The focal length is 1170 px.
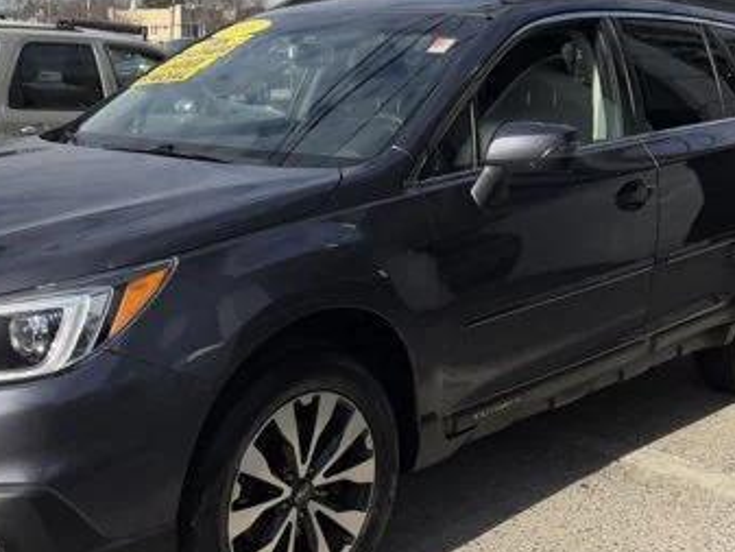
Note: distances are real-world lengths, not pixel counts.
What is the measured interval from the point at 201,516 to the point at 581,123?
7.13ft

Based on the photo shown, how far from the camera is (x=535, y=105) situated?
408 centimetres

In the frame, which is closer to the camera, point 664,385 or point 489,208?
point 489,208

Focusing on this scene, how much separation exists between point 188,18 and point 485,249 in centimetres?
7409

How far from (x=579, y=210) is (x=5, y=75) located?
5411 mm

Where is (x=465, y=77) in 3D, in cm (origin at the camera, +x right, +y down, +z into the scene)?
(31, -63, 378)

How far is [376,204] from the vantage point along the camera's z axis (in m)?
3.35

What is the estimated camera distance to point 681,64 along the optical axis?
4.98m

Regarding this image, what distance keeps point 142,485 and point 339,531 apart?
780 mm

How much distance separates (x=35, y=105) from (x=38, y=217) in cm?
565

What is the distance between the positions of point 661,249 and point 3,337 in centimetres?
277

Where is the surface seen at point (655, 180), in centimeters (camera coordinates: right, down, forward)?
(108, -36, 451)

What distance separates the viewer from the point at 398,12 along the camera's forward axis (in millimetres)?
4309

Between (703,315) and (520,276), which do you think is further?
(703,315)

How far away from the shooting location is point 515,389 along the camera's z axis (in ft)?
12.9

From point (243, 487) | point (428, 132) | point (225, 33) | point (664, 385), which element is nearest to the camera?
point (243, 487)

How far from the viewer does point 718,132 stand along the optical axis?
16.5ft

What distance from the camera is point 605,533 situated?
158 inches

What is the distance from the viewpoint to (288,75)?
4.13 metres

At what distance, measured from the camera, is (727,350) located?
17.6 ft

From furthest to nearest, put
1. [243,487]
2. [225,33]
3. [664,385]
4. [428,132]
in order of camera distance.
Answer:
[664,385] > [225,33] > [428,132] > [243,487]

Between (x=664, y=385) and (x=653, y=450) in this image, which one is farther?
(x=664, y=385)

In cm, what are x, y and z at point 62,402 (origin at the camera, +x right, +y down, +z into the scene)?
(-68, 28, 258)
